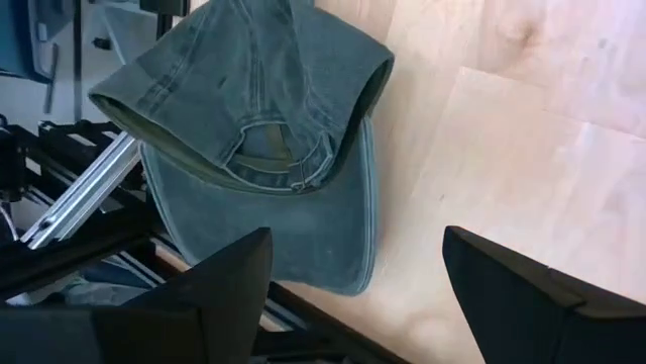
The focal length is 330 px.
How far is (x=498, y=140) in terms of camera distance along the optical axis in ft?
0.600

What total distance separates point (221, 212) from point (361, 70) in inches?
6.12

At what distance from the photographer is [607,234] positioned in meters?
0.169

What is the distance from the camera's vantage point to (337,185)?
0.673ft

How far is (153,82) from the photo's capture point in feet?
0.776

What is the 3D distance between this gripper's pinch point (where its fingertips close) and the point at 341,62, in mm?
95

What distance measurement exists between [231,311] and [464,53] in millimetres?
179

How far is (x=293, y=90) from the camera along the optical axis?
0.685 ft

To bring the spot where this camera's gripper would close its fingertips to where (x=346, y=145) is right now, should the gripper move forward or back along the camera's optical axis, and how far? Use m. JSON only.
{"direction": "forward", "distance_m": 0.067}

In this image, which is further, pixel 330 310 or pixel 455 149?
pixel 330 310

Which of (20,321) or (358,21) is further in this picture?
(358,21)

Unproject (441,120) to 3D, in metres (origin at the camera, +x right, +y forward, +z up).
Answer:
(0.070, 0.195, 0.038)

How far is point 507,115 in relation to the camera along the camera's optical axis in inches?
7.01

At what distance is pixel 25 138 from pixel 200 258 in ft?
1.157

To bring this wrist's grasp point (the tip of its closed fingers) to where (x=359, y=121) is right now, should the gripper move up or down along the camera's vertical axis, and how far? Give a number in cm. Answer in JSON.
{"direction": "up", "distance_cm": 5.0}

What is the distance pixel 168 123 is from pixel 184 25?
7.5cm

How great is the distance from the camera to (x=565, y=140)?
0.552ft

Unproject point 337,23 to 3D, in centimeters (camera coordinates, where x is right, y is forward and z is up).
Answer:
(0.6, 16.0, 7.9)

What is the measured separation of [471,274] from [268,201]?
7.02 inches

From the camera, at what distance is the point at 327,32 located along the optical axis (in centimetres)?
16.3

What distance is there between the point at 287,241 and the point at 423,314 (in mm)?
113

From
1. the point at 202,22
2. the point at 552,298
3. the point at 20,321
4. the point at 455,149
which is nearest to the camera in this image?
the point at 20,321

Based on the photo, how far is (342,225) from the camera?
8.55 inches

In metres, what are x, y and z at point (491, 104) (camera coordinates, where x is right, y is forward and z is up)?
(0.093, 0.180, 0.044)

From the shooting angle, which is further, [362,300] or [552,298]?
[362,300]

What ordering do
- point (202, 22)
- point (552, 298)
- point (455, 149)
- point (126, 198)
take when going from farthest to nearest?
point (126, 198) → point (202, 22) → point (455, 149) → point (552, 298)

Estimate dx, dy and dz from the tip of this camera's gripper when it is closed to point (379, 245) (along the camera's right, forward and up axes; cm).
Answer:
(2.9, 12.4, -2.6)
